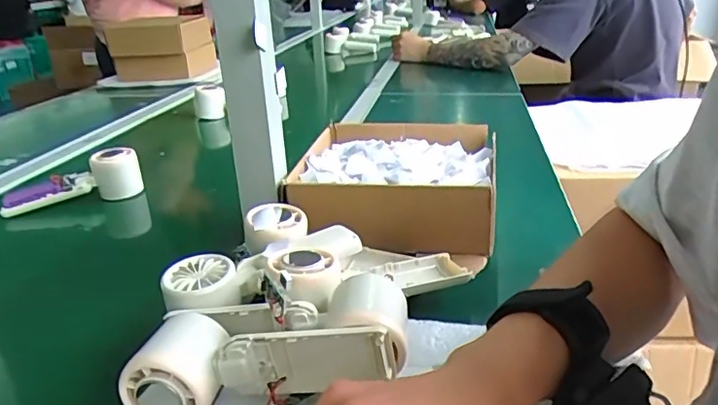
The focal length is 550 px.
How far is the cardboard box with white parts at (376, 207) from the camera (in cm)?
60.9
